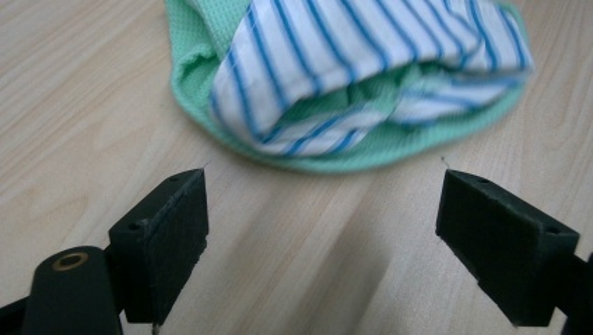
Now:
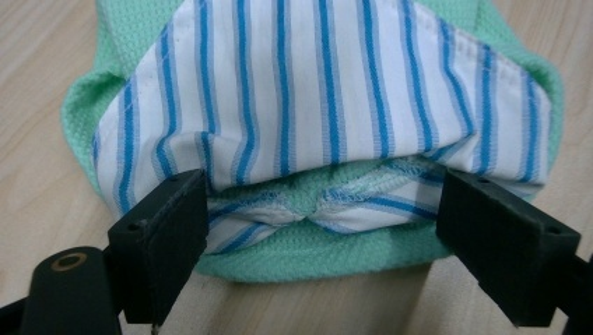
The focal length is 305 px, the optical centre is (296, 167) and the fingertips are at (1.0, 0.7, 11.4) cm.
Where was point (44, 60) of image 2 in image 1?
[128, 39]
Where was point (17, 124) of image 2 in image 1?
[104, 85]
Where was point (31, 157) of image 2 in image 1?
[114, 111]
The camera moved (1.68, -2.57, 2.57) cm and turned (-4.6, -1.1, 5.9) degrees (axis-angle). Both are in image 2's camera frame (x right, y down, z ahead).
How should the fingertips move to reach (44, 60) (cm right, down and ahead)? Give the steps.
Match in image 1: (128, 39)
Lens distortion: small
Corrected for the turn = (128, 39) rotated by (4.6, 1.1, -5.9) degrees = (116, 29)
Parallax in x = 116 - 44 = 72 px
Pixels from centre = 116 - 296 = -180 px
Depth = (focal length * move right - pixels from centre * move ahead) / parallax = (305 * 1.68 - (-180) * 2.57) / 72 = (512.4 - (-462.6)) / 72 = 975 / 72 = 13.5 cm
Right of the camera ≈ -11.3 cm
Down from the camera ≈ -4.8 cm
Offset = (right, down, depth) - fingertips = (-11.3, -4.8, 13.5) - (1.0, 0.7, 11.4) = (-12.3, -5.5, 2.1) cm
Between the fingers? no
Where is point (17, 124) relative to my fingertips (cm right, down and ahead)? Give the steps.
Match in image 1: (104, 85)
Lens distortion: small
Corrected for the turn = (104, 85) rotated by (4.6, 1.1, -5.9) degrees = (99, 80)
Parallax in x = 99 - 17 = 82 px
Pixels from centre = 99 - 296 = -197 px
Depth = (focal length * move right - pixels from centre * move ahead) / parallax = (305 * 1.68 - (-197) * 2.57) / 82 = (512.4 - (-506.29)) / 82 = 1018.69 / 82 = 12.4 cm
Right of the camera ≈ -11.5 cm
Down from the camera ≈ -1.8 cm
Offset = (right, down, depth) - fingertips = (-11.5, -1.8, 12.4) - (1.0, 0.7, 11.4) = (-12.5, -2.5, 1.0) cm
Between the fingers? no
